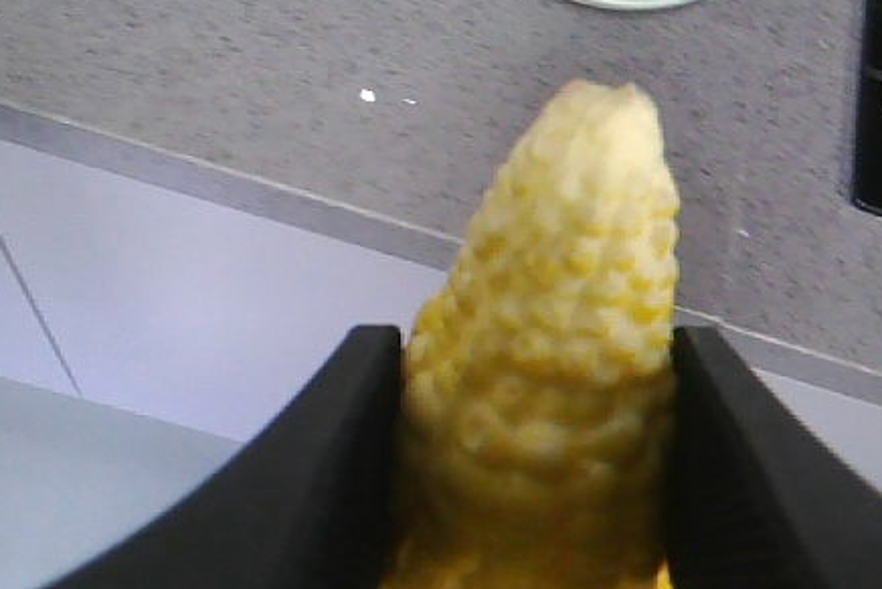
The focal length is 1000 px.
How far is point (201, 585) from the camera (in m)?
0.066
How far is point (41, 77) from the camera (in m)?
0.440
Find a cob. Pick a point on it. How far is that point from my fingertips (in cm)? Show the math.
Where the fingertips would meet: pixel (538, 400), depth ≈ 12.0 cm
Cob: pixel (526, 565), depth ≈ 10.2 cm
Ahead = object depth - fingertip depth = 10.2 - 12.0 = -1.8 cm
Right of the fingertips ≈ -0.1 cm
Down from the fingertips ≈ 1.2 cm
Total distance = √(ahead² + right² + down²) = √((-1.8)² + (-0.1)² + 1.2²) = 2.2 cm
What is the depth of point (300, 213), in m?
0.465
